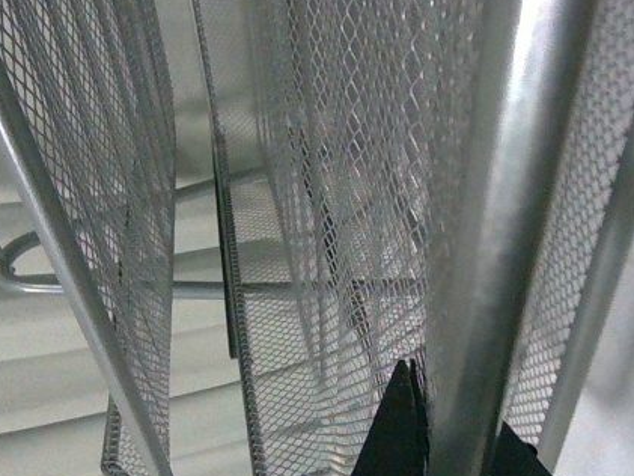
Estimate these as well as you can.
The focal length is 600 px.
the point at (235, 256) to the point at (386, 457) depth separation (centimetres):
25
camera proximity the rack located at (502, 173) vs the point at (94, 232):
rack located at (502, 173)
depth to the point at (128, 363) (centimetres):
15
